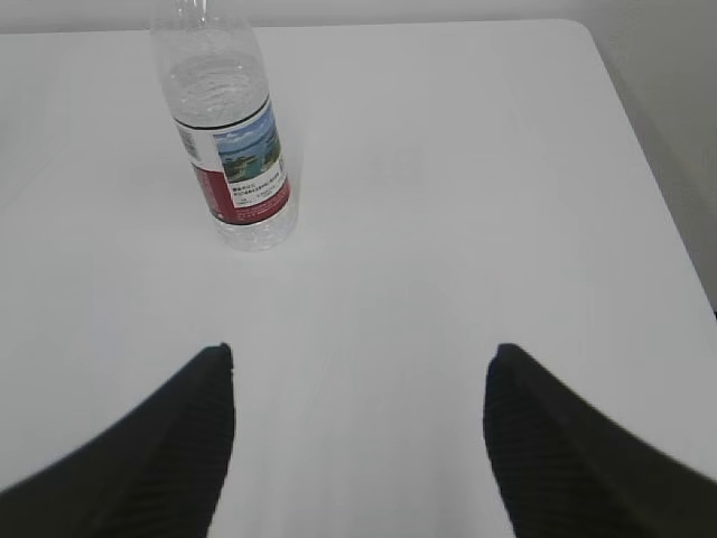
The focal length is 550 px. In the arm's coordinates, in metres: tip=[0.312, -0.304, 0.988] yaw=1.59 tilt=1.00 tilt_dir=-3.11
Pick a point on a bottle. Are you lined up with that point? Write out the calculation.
Bottle: pixel (210, 67)
Going straight down, the gripper lands at: (361, 512)
Error right in the image ~ -0.081 m
Error up in the image ~ 0.218 m
Image right, in the arm's axes = (cos(yaw), sin(yaw)) = (cos(1.59), sin(1.59)) = (-0.019, 1.000)
Image up, in the arm's axes = (-sin(yaw), cos(yaw)) = (-1.000, -0.019)
Move = error right * image right + error up * image up = -0.081 * (-0.019, 1.000) + 0.218 * (-1.000, -0.019) = (-0.216, -0.085) m
Target = tip + move = (0.312, -0.304) + (-0.216, -0.085) = (0.096, -0.389) m
Distance to move = sqrt((-0.216)**2 + (-0.085)**2) = 0.232 m
Lined up (within 0.02 m)? 0.232 >= 0.02, so no
